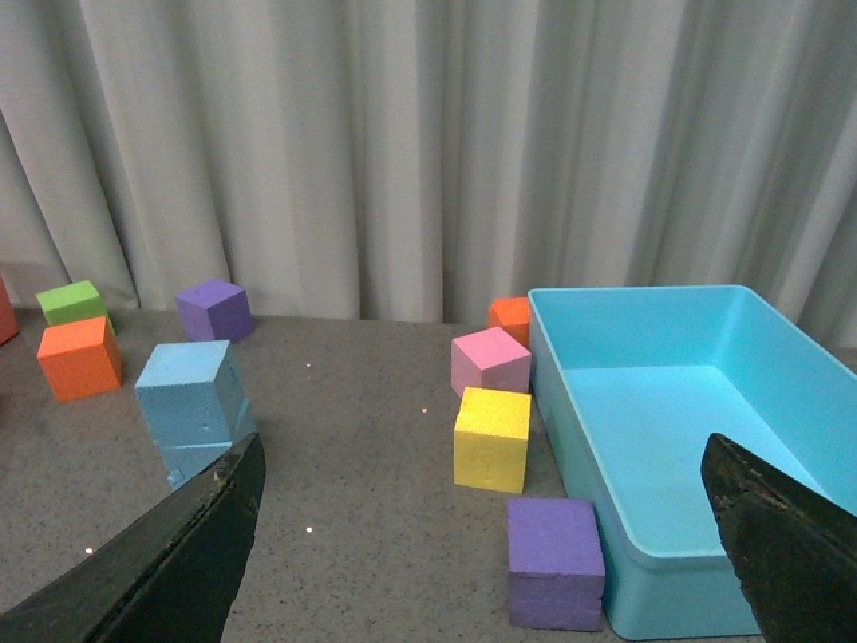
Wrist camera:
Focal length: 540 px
> Turn this picture upside down. Is the purple cube @ (x=555, y=545) then on the right or left of the blue block @ (x=189, y=389)?
Options: right | left
left
> Which direction, right or left, would the blue block @ (x=189, y=389) need to go to end up on the other side of the yellow cube @ (x=492, y=425) as seen by the camera?
Options: left | right
right
